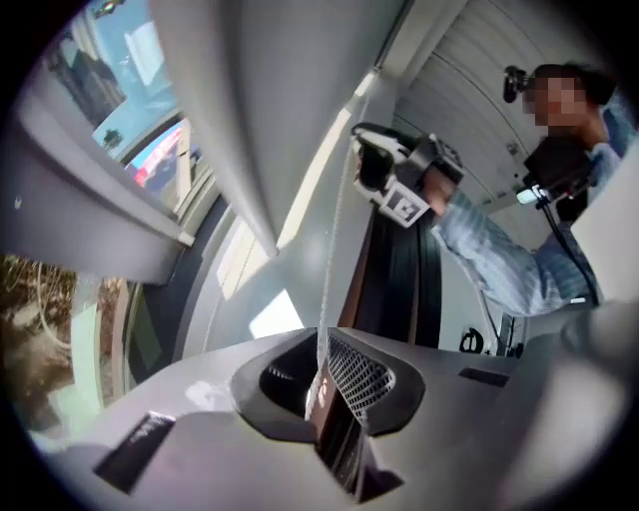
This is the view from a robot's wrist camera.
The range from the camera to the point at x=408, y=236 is fifty-five centimetres.
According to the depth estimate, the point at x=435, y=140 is seventeen centimetres from the camera.
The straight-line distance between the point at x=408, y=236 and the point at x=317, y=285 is forty-seven centimetres.
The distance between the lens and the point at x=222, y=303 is twenty-two centimetres.
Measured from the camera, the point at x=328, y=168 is thirty-three centimetres away.
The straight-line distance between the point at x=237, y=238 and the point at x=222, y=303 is twelve centimetres.
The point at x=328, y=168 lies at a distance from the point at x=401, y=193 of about twenty-one centimetres.
